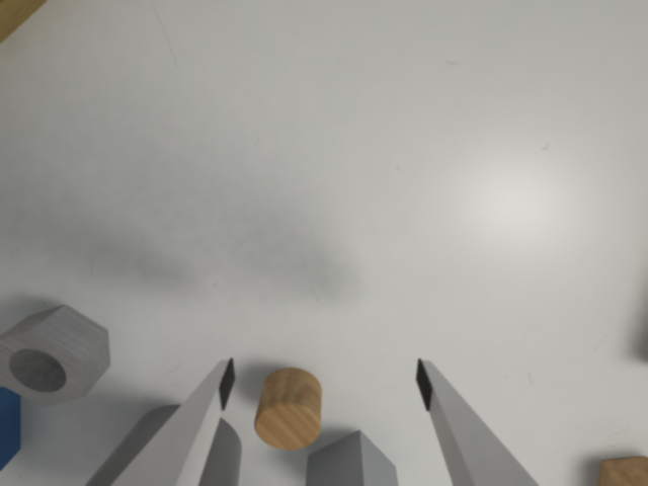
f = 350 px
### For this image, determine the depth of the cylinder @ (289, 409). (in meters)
0.15 meters from the camera.

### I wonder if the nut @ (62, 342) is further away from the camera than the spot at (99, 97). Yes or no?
yes

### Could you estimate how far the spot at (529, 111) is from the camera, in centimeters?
12 centimeters, roughly.

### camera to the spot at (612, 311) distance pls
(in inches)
Its depth is about 6 inches.

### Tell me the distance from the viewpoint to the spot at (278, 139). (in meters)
0.13 meters or so.

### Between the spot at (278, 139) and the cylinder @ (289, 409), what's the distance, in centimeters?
Somewhere around 11 centimeters.

